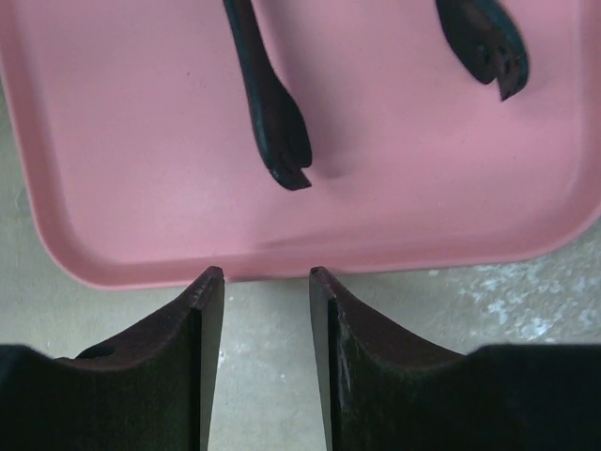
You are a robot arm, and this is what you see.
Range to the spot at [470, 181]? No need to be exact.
roughly 6 in
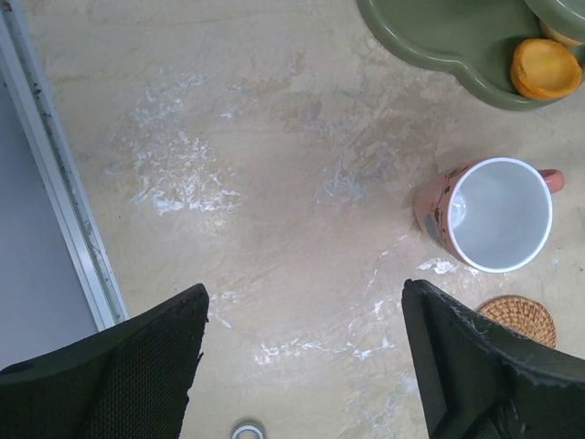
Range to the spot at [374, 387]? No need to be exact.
roughly 15 in
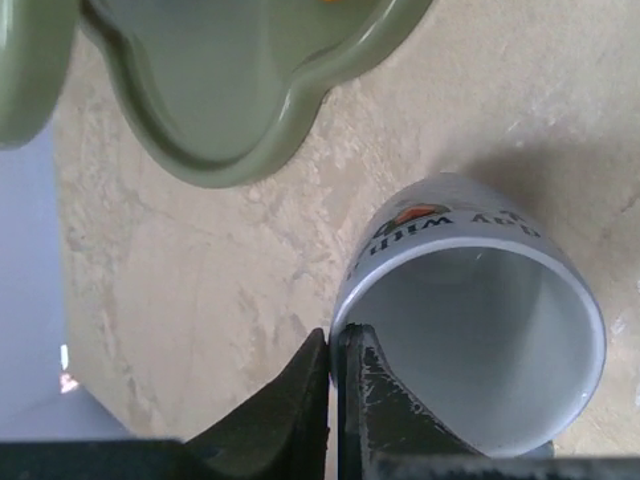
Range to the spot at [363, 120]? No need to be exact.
roughly 10 in
